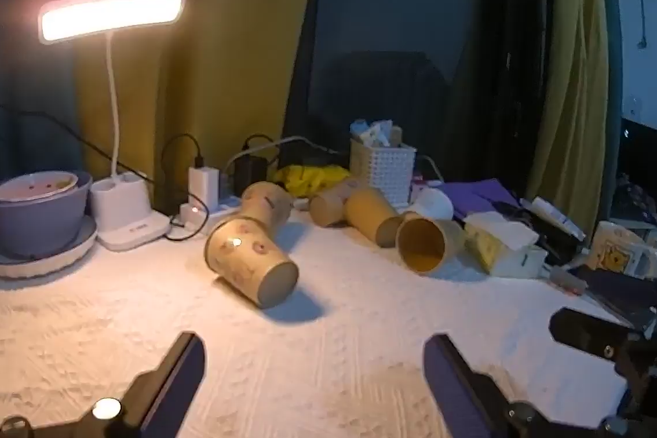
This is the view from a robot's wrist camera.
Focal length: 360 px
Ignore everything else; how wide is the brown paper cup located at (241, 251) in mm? 59
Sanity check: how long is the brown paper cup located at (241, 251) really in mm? 100
